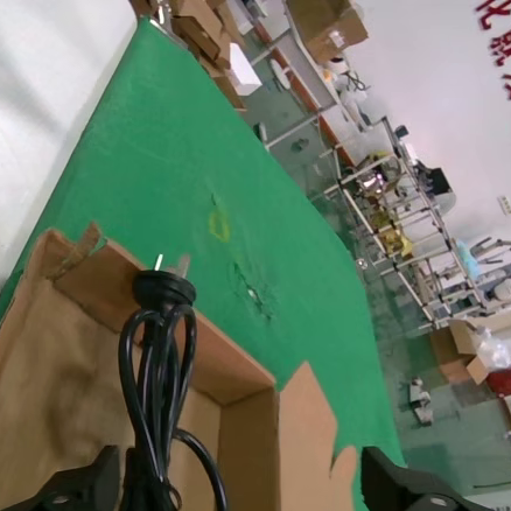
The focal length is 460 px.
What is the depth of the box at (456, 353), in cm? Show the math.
Physical size ≈ 58.8 cm
Edge pixels: (446, 327), (467, 379)
Apparent size = √((467 - 446)² + (379 - 327)²) = 56 px
Distance from the camera = focal length × physical size / apparent size = 460 × 58.8 / 56 = 483.0 cm
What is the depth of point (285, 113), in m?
4.366
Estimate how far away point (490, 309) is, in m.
5.240
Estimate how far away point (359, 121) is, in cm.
283.1
